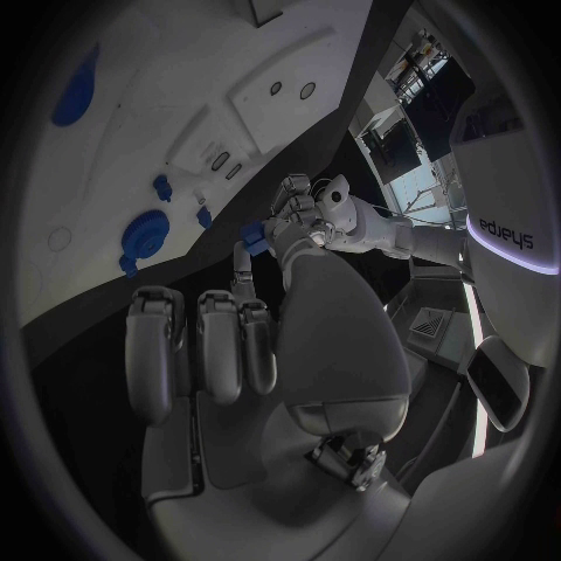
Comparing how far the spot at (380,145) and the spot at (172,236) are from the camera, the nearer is the spot at (172,236).
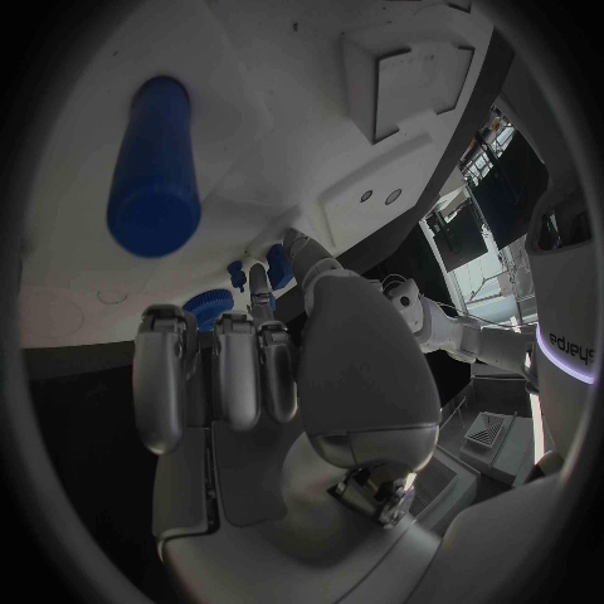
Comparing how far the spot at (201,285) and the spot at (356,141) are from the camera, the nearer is the spot at (356,141).
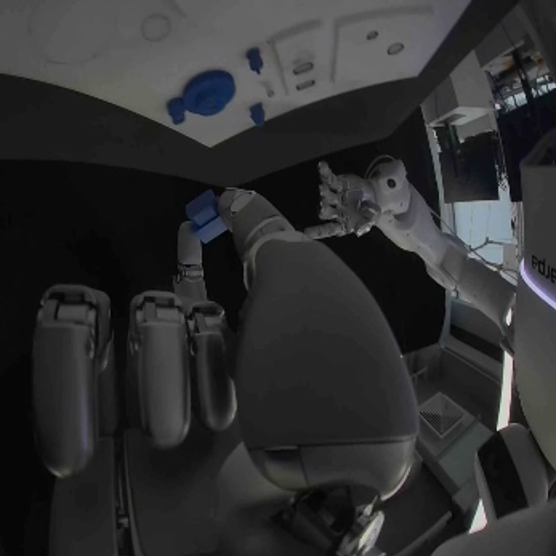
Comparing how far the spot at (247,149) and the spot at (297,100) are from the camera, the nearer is the spot at (297,100).
